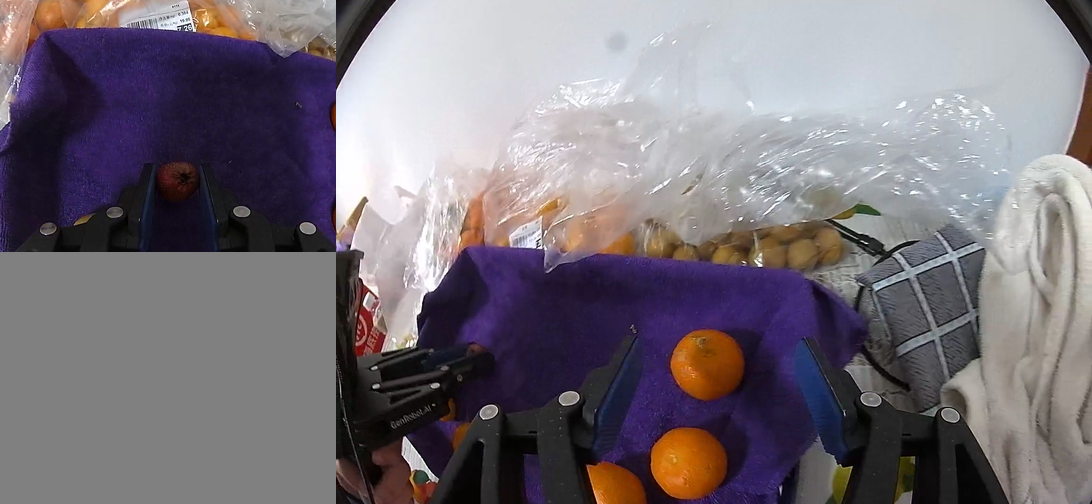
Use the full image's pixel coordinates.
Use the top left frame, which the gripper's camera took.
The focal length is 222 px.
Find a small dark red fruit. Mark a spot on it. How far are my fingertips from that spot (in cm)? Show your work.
Where the fingertips would meet: pixel (176, 171), depth ≈ 13.1 cm
Small dark red fruit: pixel (179, 180), depth ≈ 11.1 cm
Forward = object depth - fingertip depth = 11.1 - 13.1 = -2.0 cm
Right of the fingertips ≈ 0.1 cm
Down from the fingertips ≈ 0.0 cm
Straight-line distance = √(forward² + right² + down²) = √((-2.0)² + 0.1² + 0.0²) = 2.0 cm
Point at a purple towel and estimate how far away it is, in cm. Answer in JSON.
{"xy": [173, 102], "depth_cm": 15.7}
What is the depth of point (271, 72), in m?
0.176
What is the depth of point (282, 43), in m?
0.156
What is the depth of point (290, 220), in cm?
13.0
